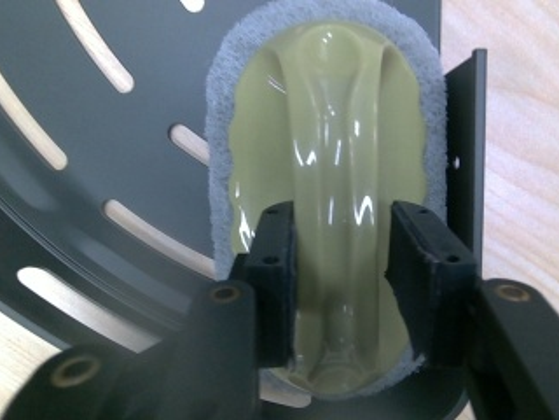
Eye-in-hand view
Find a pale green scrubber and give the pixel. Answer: <331, 147>
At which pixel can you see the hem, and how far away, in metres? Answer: not found
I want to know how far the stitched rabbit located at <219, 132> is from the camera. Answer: not in the image
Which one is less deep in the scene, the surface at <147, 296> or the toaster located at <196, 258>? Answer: not in the image
